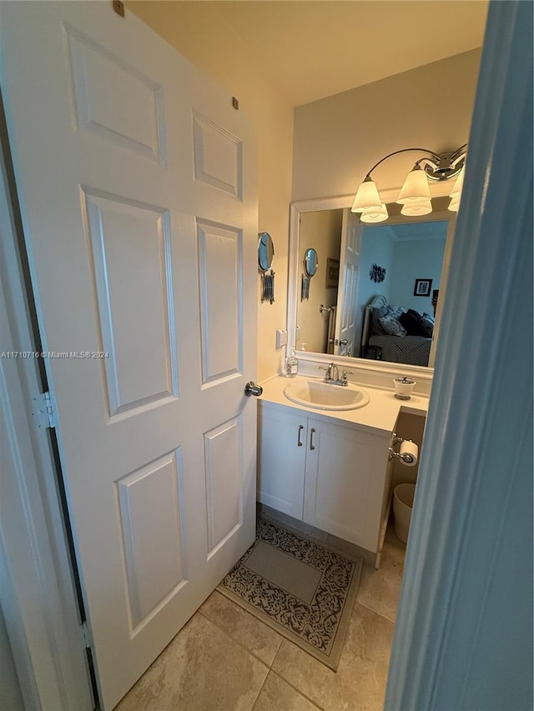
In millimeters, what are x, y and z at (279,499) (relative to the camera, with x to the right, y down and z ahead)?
(70, 832, 1675)

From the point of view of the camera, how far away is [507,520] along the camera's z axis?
0.34 metres

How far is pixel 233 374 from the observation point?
123 centimetres

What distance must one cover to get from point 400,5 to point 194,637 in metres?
2.60

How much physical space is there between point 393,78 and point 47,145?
1676 mm

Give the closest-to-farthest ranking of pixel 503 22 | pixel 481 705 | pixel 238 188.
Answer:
pixel 503 22
pixel 481 705
pixel 238 188

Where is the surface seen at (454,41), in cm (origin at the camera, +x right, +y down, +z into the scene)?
(82, -137, 127)

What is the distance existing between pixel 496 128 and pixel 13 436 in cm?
97

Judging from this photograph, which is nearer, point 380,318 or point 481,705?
point 481,705

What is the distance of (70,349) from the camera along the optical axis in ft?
2.29

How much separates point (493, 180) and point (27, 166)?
81cm

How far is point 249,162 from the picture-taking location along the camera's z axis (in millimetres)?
1146

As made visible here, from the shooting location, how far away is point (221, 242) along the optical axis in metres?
1.07

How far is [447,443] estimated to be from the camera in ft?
1.19

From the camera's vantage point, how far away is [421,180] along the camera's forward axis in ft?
4.53

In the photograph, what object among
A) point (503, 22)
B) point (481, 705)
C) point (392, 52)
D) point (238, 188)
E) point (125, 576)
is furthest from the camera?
point (392, 52)

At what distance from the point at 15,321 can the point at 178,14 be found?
1210 mm

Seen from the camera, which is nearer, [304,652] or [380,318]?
[304,652]

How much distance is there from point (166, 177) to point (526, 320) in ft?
3.05

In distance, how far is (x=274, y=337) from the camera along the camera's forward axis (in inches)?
74.5

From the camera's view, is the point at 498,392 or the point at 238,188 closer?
the point at 498,392

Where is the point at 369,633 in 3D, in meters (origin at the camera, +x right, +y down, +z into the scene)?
(0.42, 1.13, 1.19)

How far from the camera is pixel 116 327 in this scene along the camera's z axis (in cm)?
79
